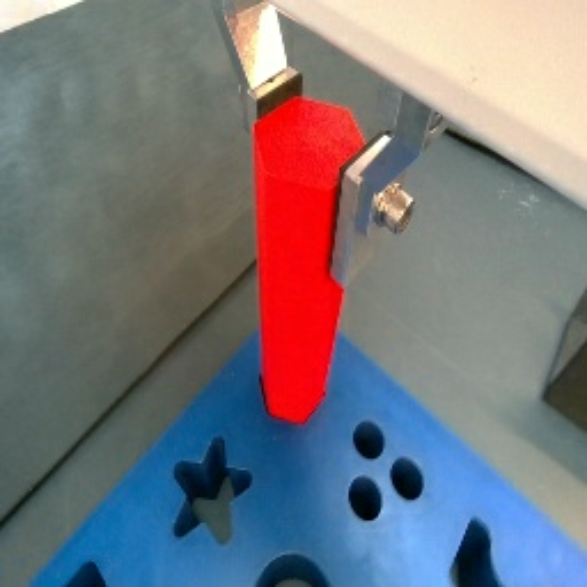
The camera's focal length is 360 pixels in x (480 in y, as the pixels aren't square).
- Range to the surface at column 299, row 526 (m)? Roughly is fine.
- Looks like 0.20 m.
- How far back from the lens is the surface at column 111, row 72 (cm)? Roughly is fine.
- The surface at column 111, row 72 sits about 28 cm away.
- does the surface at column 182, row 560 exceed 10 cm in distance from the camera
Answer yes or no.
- yes
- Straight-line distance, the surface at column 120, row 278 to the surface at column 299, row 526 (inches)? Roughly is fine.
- The distance is about 8 in.
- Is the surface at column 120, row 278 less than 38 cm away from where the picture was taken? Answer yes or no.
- yes
